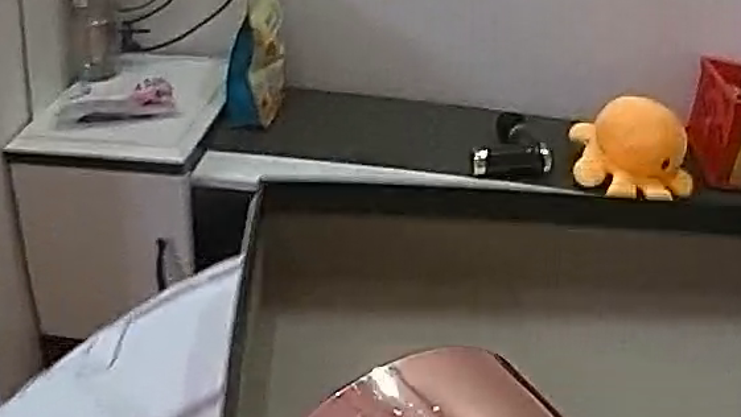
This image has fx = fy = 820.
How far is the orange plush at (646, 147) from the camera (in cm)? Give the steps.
Actual size ≈ 15.7 cm
Edges: (583, 152), (685, 144)
Size in pixels = √((685 - 583)² + (152 - 144)²) = 102 px
Distance = focal length · actual size / size in pixels = 820 · 15.7 / 102 = 126.2 cm
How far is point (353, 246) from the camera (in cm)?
37.4
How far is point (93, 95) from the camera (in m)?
1.128
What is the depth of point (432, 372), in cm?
10.5
